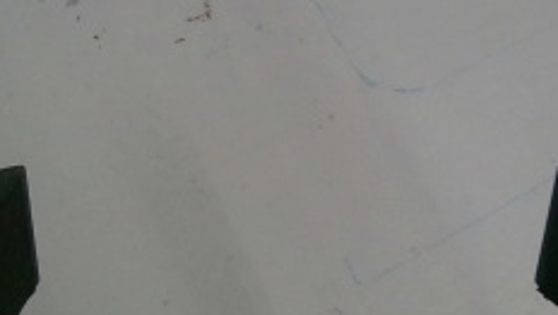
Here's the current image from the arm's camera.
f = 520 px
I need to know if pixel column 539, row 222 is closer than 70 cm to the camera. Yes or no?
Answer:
Yes.
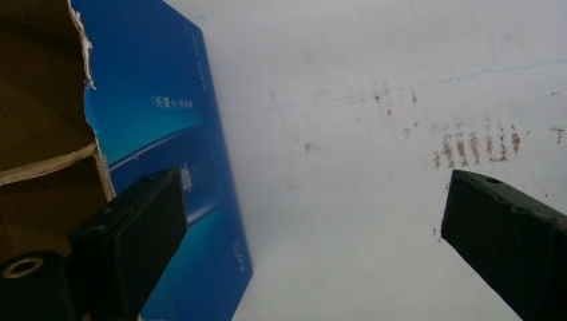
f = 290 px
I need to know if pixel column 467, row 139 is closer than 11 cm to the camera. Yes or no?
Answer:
No.
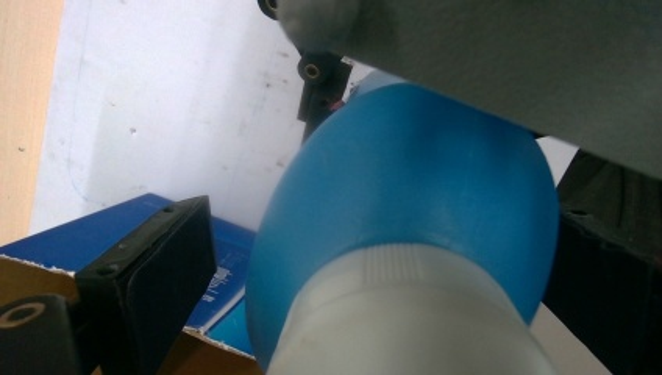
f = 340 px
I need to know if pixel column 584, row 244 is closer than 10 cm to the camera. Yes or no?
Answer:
Yes.
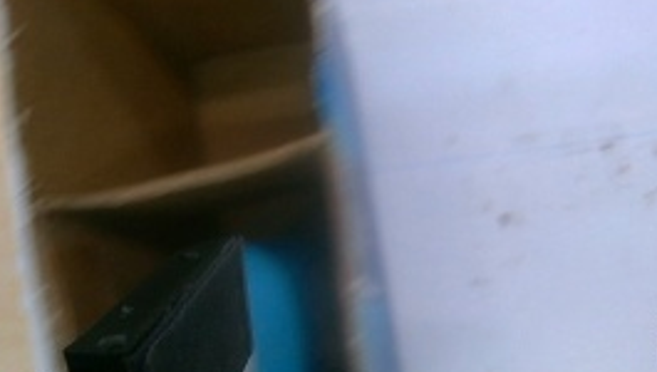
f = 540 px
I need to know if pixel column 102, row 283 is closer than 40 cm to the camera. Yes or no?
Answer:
Yes.
